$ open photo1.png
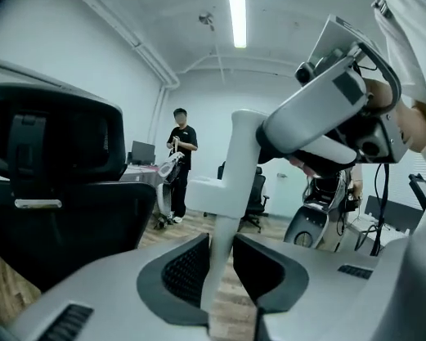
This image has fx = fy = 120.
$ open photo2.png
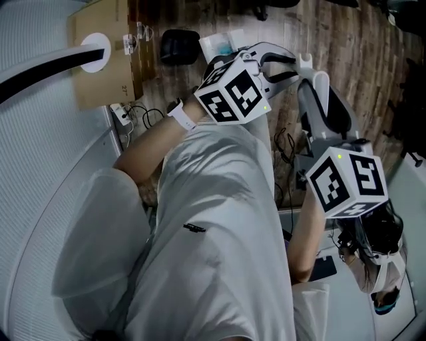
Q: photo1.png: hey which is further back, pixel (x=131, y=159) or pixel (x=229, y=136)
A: pixel (x=229, y=136)
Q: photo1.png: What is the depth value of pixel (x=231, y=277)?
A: 1.00 m
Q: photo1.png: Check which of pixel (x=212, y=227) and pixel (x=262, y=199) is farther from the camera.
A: pixel (x=262, y=199)
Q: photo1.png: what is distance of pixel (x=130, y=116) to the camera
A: 2.07 m
